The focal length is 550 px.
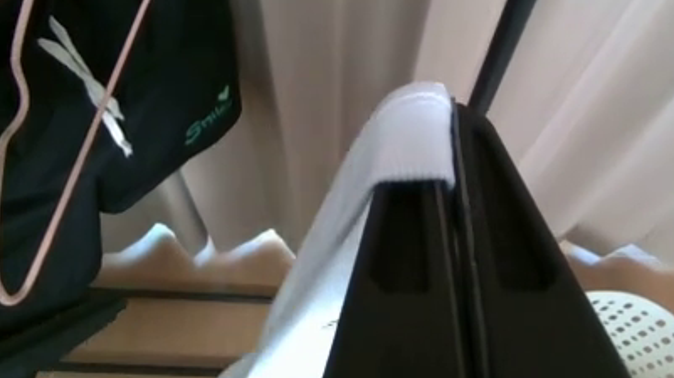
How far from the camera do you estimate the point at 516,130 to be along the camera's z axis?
890mm

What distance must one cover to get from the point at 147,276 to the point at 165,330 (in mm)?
145

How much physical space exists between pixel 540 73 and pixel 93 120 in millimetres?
585

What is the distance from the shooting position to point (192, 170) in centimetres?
99.8

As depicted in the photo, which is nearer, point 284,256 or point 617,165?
point 617,165

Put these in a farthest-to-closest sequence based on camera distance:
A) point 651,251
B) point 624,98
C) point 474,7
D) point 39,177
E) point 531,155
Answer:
1. point 651,251
2. point 531,155
3. point 624,98
4. point 474,7
5. point 39,177

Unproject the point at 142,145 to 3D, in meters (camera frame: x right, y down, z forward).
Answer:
(-0.224, -0.052, 0.663)

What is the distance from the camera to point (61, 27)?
46.9 centimetres

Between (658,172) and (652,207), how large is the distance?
16.5cm

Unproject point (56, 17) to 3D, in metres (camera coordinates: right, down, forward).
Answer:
(-0.232, -0.144, 0.470)

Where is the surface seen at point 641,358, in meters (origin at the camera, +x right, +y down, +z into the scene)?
(0.672, 0.376, 1.155)

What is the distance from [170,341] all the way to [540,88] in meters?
1.006

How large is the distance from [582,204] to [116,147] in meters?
0.872

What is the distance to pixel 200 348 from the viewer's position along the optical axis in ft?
4.343

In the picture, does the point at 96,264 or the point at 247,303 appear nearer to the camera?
the point at 96,264

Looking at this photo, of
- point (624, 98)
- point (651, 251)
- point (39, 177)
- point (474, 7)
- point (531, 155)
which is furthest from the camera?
point (651, 251)

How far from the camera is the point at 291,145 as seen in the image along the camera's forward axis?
0.928 meters

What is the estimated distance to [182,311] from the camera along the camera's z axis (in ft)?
4.478

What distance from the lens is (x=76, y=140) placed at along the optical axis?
22.59 inches

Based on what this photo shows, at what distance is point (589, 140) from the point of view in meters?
0.926

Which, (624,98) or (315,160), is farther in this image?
(315,160)

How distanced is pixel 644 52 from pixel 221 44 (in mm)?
579

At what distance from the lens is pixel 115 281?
1.387 meters
